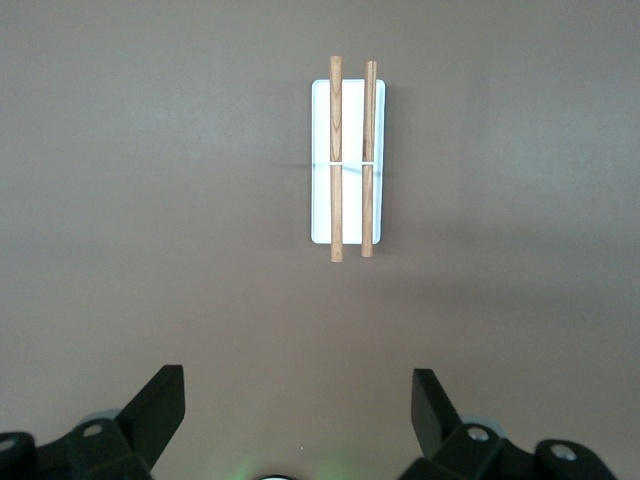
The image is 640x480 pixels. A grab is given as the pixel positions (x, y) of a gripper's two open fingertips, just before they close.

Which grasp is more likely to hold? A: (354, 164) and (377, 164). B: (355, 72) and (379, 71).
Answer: A

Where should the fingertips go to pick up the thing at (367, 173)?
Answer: [[352, 163], [379, 164]]

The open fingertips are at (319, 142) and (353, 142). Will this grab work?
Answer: Yes

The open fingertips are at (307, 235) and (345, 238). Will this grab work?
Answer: No

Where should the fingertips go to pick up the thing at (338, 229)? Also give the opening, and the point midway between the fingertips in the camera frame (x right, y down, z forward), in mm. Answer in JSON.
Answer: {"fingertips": [[321, 163], [350, 163]], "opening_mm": 36, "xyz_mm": [16, -101, 486]}

